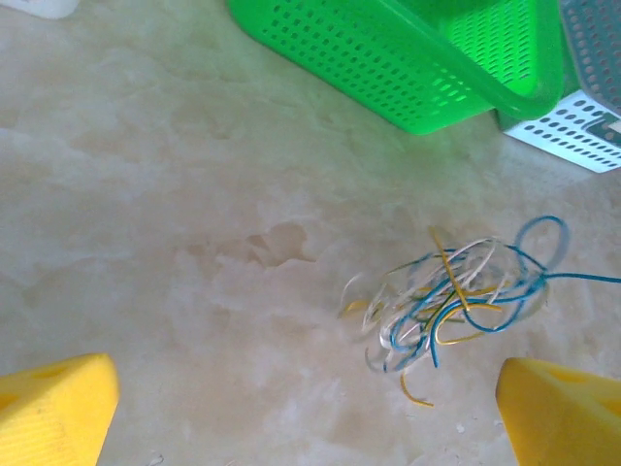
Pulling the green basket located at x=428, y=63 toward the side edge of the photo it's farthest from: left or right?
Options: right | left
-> left
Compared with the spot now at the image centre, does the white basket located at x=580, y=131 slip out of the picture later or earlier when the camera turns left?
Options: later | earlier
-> earlier
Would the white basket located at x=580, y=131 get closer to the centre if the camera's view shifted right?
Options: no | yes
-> yes
